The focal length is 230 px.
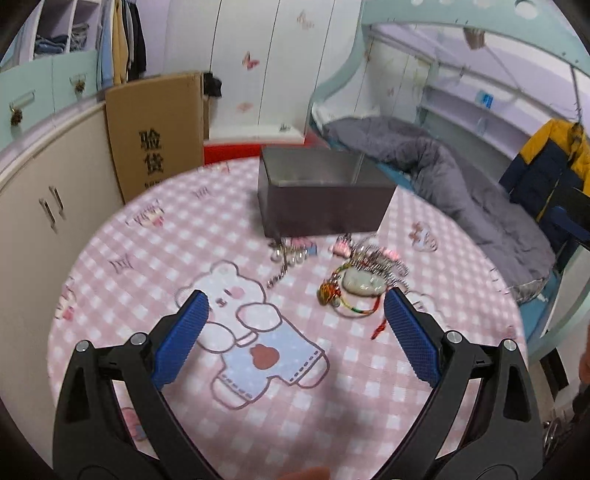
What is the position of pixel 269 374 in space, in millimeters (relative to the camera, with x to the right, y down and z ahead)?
(-19, 103, 136)

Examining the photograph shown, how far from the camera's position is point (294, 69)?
1.36 m

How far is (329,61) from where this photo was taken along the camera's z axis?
136.8 cm

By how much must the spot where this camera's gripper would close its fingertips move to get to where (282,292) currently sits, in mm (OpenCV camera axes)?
(-12, 21, 61)

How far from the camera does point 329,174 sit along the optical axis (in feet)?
1.01

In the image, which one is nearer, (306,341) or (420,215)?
(306,341)

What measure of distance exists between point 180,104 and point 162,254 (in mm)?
838

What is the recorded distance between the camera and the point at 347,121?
1427mm

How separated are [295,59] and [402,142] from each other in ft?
3.14

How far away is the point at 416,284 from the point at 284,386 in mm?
170

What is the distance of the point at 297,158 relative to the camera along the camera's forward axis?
28.2 cm

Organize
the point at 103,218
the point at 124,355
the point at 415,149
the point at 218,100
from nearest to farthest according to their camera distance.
1. the point at 124,355
2. the point at 103,218
3. the point at 415,149
4. the point at 218,100

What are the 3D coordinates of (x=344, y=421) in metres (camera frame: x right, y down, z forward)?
(0.033, 0.133, 0.112)

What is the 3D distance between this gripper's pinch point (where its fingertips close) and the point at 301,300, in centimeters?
6.5

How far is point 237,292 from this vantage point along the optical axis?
18.5 centimetres

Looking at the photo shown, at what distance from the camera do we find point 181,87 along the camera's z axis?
69.6 cm

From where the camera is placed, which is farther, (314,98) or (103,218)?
(314,98)

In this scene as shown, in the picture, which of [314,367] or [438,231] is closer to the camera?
[314,367]

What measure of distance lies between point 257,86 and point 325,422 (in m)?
1.74

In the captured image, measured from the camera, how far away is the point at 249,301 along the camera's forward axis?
180mm

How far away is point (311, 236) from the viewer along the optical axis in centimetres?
25.1

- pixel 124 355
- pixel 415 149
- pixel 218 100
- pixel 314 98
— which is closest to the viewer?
pixel 124 355

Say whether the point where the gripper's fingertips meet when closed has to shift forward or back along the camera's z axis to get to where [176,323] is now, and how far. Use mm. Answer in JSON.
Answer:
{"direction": "back", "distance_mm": 53}

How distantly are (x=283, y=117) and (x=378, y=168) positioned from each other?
155.9 cm

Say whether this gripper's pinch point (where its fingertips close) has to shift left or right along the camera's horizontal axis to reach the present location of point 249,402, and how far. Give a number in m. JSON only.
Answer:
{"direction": "left", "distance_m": 0.031}

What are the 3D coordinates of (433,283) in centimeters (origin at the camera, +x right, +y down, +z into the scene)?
(15.5, 6.3, 22.0)

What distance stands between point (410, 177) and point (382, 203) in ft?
3.60
